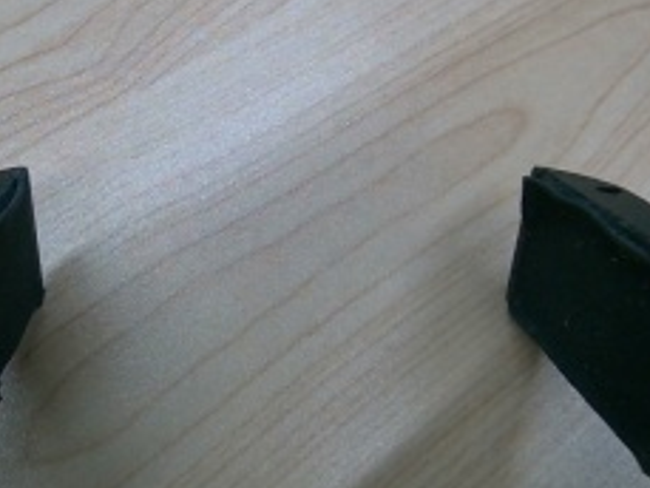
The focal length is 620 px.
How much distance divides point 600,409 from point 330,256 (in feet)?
0.148

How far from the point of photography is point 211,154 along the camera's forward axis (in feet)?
0.363

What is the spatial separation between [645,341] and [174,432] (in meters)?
0.063

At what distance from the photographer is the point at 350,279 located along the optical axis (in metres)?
0.105

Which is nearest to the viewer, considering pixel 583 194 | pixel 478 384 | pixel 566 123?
pixel 583 194

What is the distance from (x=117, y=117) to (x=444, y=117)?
0.062 m

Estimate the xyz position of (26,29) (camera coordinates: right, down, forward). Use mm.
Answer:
(-60, -43, 116)

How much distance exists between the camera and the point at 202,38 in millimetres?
120

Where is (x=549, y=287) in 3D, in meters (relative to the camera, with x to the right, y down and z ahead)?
(0.029, 0.006, 0.086)

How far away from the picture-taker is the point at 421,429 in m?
0.098

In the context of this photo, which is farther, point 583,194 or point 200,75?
point 200,75

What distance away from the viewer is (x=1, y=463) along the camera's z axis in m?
0.086

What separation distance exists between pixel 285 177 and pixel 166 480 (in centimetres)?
5.4

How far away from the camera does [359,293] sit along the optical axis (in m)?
0.104

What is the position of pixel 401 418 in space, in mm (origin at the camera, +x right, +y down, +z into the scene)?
(11, 27, 98)

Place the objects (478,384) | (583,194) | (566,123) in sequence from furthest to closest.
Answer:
(566,123) > (478,384) > (583,194)

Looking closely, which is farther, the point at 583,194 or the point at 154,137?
the point at 154,137

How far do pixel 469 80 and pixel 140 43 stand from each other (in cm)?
6.5

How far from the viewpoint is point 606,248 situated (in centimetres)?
7.5

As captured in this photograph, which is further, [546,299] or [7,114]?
[7,114]

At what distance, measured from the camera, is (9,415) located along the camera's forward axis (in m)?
0.089

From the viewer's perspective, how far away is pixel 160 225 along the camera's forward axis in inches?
4.09

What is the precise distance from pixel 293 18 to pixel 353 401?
7.6 centimetres
